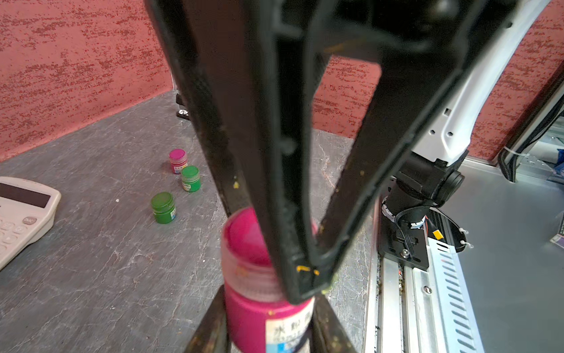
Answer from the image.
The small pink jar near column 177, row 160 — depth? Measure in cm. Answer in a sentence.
The small pink jar near column 177, row 160 sits 43.5 centimeters from the camera.

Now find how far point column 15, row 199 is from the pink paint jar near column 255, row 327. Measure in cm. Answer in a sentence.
distance from the pink paint jar near column 255, row 327 to point column 15, row 199 is roughly 46.8 centimeters

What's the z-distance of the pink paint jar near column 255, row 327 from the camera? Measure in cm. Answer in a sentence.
The pink paint jar near column 255, row 327 has a depth from the camera of 7.0 centimeters.

